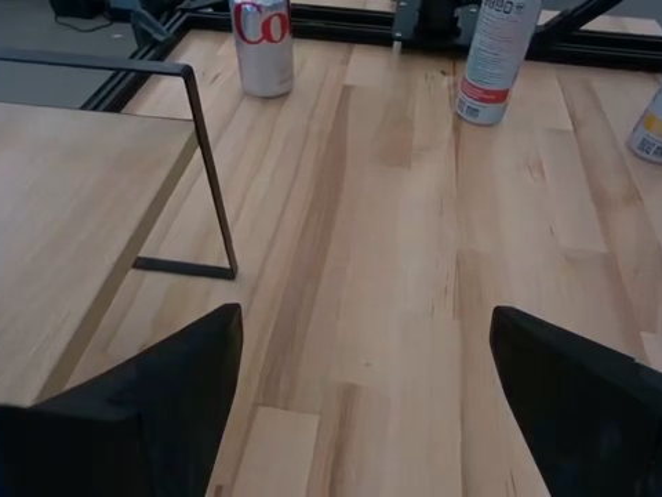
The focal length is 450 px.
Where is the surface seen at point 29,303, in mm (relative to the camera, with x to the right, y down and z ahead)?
(-119, 22, 176)

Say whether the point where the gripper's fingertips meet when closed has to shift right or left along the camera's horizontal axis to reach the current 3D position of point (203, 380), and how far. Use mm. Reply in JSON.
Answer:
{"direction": "left", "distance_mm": 34}

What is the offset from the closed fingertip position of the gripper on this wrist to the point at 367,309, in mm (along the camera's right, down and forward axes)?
(17, 28, 241)

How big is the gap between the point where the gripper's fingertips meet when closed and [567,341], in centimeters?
4.2

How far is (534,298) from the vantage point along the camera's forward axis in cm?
35.9

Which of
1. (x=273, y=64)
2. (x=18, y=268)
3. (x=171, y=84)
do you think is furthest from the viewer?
(x=171, y=84)

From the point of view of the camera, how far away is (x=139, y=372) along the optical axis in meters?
0.069

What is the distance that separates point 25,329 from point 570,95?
2.035ft

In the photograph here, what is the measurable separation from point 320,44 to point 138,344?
1.629ft

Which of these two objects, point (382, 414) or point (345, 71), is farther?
point (345, 71)

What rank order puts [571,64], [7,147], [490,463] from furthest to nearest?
1. [571,64]
2. [490,463]
3. [7,147]

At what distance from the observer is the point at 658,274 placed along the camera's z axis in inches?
14.85

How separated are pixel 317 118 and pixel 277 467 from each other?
37.9cm

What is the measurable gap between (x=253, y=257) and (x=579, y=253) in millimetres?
288

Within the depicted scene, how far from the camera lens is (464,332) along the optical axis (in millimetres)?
338

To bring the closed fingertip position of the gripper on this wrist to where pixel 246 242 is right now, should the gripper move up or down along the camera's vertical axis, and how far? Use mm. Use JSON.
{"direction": "up", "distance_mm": 26}

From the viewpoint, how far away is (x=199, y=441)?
79 mm

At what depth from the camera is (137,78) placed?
55.6 centimetres

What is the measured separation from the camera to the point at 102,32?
2.603 metres

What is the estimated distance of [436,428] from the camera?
0.291 metres

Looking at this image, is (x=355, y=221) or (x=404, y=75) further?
(x=404, y=75)

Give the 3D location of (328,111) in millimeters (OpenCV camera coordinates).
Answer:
(-2, -163, 531)

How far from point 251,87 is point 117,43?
8.075 feet

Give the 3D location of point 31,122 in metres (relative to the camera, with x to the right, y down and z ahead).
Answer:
(-0.172, -0.072, 0.257)

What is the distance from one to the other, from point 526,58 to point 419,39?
0.153 meters

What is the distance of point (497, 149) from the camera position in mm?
487
